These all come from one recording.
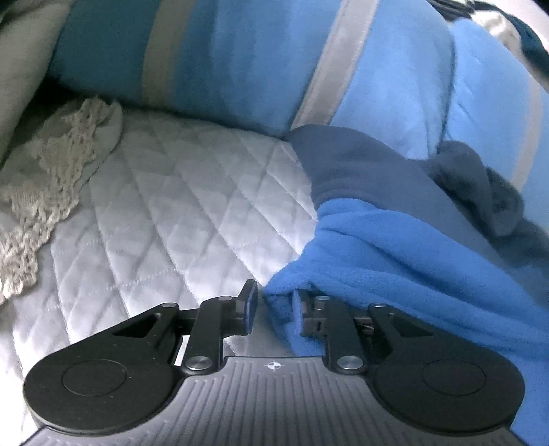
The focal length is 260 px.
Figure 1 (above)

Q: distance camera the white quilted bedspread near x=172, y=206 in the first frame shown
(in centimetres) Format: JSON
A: {"answer_cm": 20.9}
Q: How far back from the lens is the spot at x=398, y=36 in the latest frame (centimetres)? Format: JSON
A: {"answer_cm": 24.0}
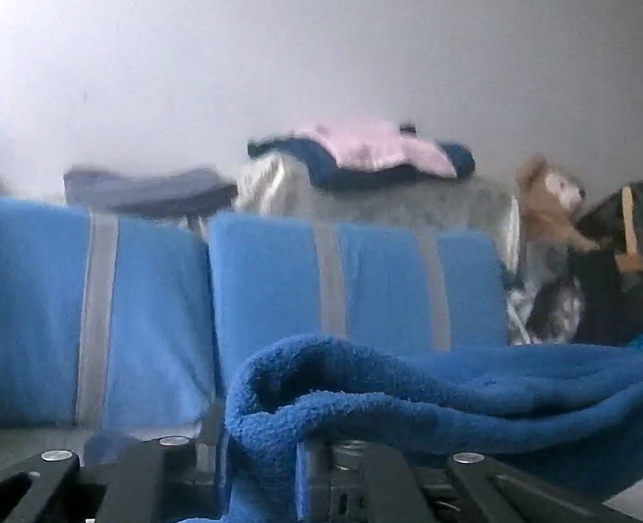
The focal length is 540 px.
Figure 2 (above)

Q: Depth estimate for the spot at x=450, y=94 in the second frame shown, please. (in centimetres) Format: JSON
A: {"answer_cm": 127.5}
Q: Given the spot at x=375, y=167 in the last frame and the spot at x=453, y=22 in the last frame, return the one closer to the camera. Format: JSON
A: {"answer": "spot at x=375, y=167 in the last frame"}
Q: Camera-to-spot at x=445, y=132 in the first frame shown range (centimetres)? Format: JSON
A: {"answer_cm": 32.4}
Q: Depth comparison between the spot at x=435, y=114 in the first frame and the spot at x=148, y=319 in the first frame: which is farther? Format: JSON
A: {"answer": "spot at x=435, y=114 in the first frame"}
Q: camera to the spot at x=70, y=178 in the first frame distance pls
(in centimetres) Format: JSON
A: {"answer_cm": 18.0}
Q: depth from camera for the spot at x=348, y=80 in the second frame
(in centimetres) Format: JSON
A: {"answer_cm": 118.0}
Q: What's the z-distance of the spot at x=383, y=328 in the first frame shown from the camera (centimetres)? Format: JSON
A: {"answer_cm": 7.5}
